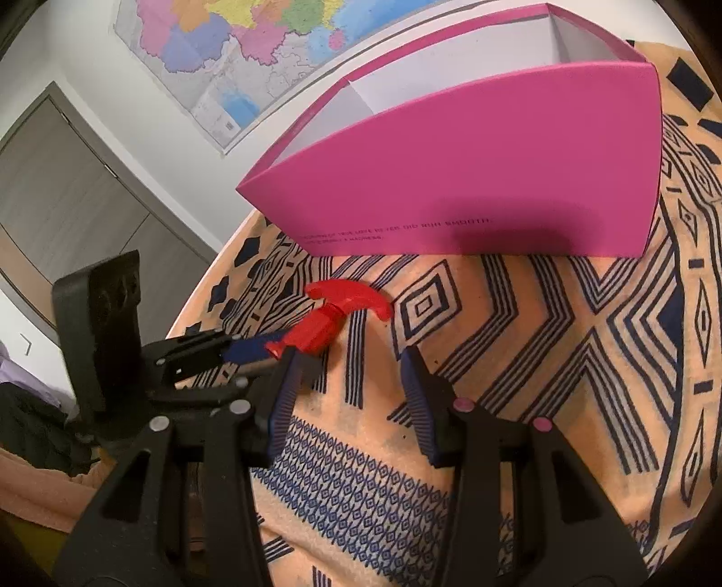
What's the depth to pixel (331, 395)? 0.166 metres
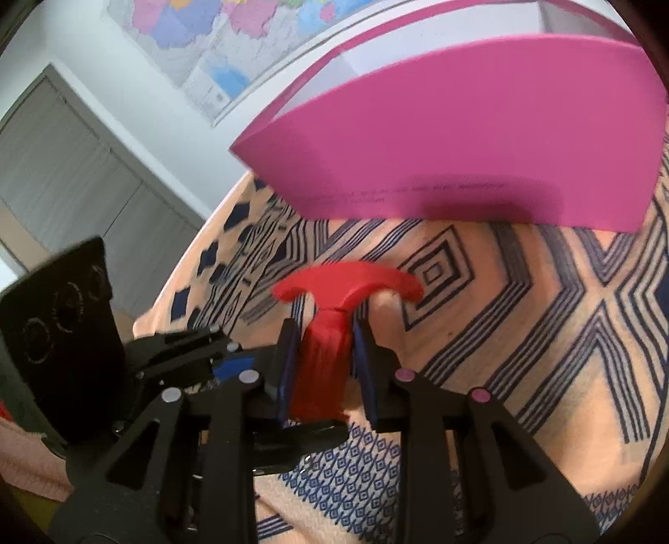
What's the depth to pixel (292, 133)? 0.146 metres
